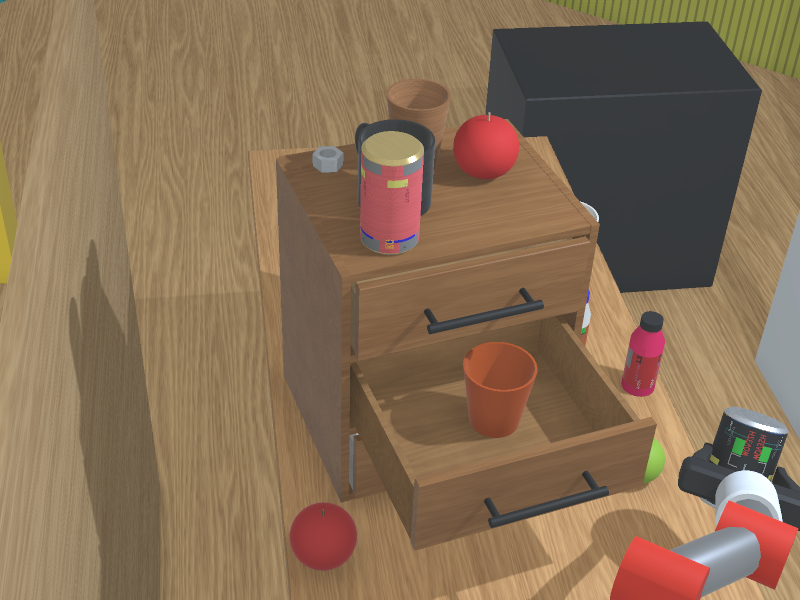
Find the real distance, not the image one, between the nut at (327, 159) and the cup at (499, 374). Round it.
~1 foot
If I'm looking through this camera, how far away is the nut at (327, 159)? Round it.
~5 feet
Find the distance between the bottle at (644, 356) and the camera. Round it.
~5 feet
how far the spot at pixel (141, 583) from the bottle at (644, 356)
Round it.
~3 feet
